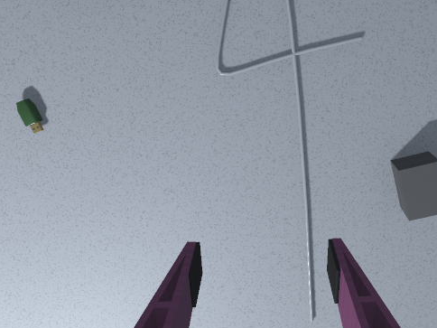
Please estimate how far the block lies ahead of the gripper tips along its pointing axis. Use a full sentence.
Depth-wise, along the approach, the block lies in front of the fingers by 12.7 cm.
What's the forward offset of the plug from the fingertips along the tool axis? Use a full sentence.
The forward offset of the plug from the gripper's fingertips along the gripper's axis is 16.9 cm.
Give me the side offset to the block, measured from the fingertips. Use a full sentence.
Centering the tool tip on the block calls for a sideways translation of 11.0 cm to the right.
